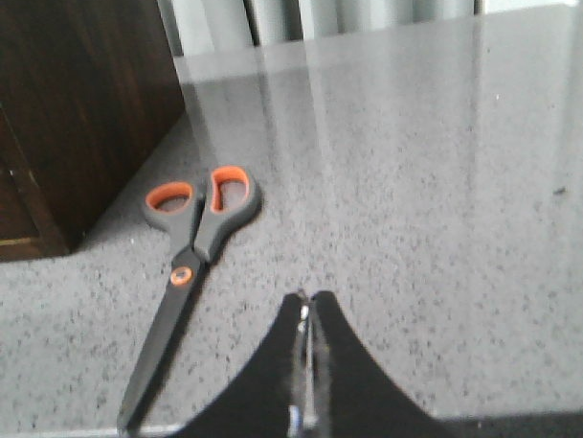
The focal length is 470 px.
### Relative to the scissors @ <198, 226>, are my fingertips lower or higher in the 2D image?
lower

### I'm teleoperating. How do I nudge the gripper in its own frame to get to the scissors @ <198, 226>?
6.5 centimeters to the left; 4.4 centimeters down; 16.0 centimeters forward

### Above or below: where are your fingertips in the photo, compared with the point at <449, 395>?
above

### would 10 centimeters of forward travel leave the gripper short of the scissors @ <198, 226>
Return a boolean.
true

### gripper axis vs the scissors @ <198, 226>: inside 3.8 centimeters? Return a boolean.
false

